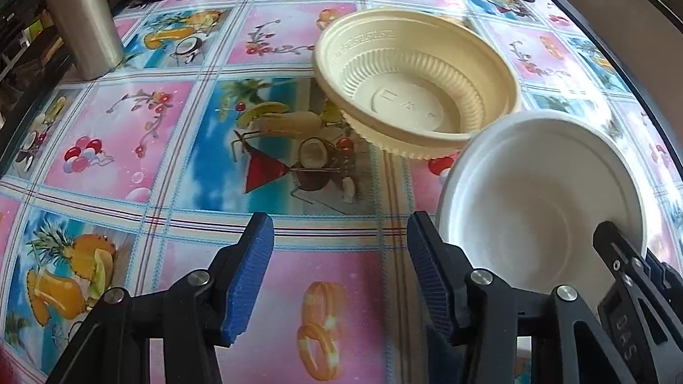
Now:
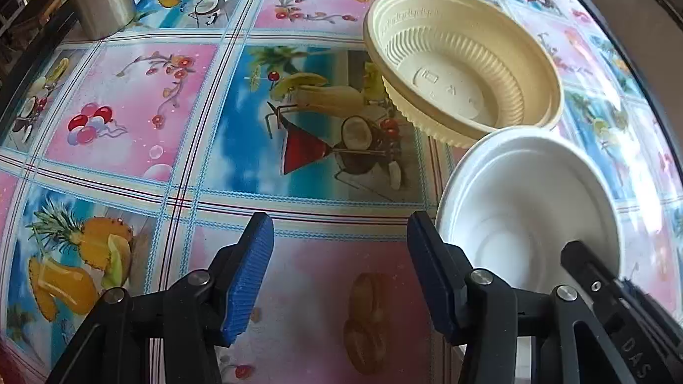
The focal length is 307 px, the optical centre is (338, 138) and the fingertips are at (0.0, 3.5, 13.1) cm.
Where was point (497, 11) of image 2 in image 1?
[454, 25]
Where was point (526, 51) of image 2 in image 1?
[484, 61]
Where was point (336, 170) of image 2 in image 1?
[293, 187]
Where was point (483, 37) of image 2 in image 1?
[443, 53]
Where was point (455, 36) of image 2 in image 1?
[415, 55]
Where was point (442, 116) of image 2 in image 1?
[395, 131]
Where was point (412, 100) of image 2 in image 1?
[362, 119]
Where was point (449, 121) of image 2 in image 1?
[404, 135]
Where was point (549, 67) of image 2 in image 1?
[508, 72]
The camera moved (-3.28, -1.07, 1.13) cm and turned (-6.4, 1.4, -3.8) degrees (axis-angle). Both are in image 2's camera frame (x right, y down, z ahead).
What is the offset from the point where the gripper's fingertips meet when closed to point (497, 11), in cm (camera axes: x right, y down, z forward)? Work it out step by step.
In image 1: (454, 25)
Lens distortion: too large to triangulate
Depth ≈ 21.1 cm
Right of the camera ≈ 13.0 cm
Down from the camera ≈ -10.4 cm
Offset = (right, down, depth) - fingertips = (13.0, -10.4, 21.1) - (0.0, 3.5, 13.1) = (13.0, -13.9, 8.0) cm
Would closing now pinch that exact spot? no
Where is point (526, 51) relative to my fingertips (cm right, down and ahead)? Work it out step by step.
In image 1: (484, 61)
Lens distortion: too large to triangulate
Depth ≈ 20.0 cm
Right of the camera ≈ 14.7 cm
Down from the camera ≈ -6.8 cm
Offset = (right, down, depth) - fingertips = (14.7, -6.8, 20.0) - (0.0, 3.5, 13.1) = (14.7, -10.3, 6.9) cm
Would closing now pinch that exact spot? no
